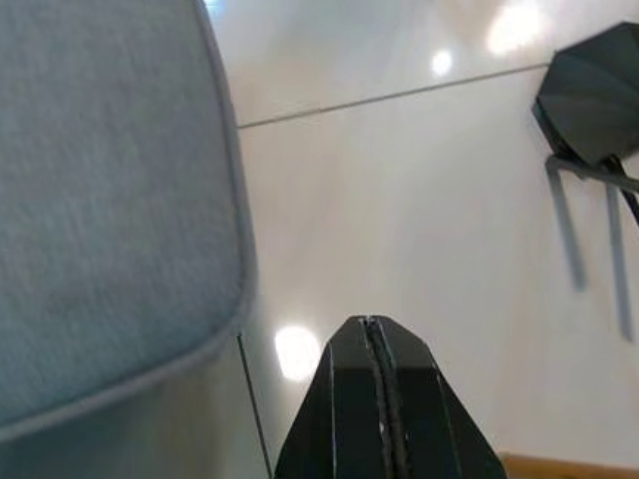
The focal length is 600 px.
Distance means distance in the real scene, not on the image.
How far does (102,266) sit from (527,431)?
1.562 ft

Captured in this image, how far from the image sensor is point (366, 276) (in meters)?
0.590

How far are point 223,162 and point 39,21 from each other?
3.21 inches

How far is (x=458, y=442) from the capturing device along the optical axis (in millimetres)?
74

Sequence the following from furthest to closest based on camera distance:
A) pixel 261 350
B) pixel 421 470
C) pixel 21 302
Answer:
pixel 261 350 > pixel 21 302 > pixel 421 470

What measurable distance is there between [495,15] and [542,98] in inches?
5.29

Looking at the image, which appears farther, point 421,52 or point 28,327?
point 421,52

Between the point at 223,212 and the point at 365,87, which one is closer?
the point at 223,212

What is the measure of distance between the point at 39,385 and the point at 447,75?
0.594 metres

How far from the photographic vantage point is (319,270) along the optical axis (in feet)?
1.932

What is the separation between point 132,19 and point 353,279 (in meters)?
0.402

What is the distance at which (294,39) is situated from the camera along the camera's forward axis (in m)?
0.687

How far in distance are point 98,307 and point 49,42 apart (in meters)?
0.094

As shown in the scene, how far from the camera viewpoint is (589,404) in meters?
0.566

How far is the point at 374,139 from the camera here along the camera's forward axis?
64.5cm

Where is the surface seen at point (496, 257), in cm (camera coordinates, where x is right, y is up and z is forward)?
(18.1, -1.9, 61.2)

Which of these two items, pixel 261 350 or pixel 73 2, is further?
pixel 261 350

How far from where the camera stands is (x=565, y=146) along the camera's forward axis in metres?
0.654

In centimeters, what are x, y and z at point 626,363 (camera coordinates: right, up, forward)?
(30.3, -12.3, 58.5)

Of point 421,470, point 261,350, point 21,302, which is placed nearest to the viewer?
point 421,470

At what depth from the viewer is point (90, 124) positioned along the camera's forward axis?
19.8 centimetres

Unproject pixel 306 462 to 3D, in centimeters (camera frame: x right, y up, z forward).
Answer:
(-0.2, -2.8, 7.3)

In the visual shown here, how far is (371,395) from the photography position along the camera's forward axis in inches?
3.17
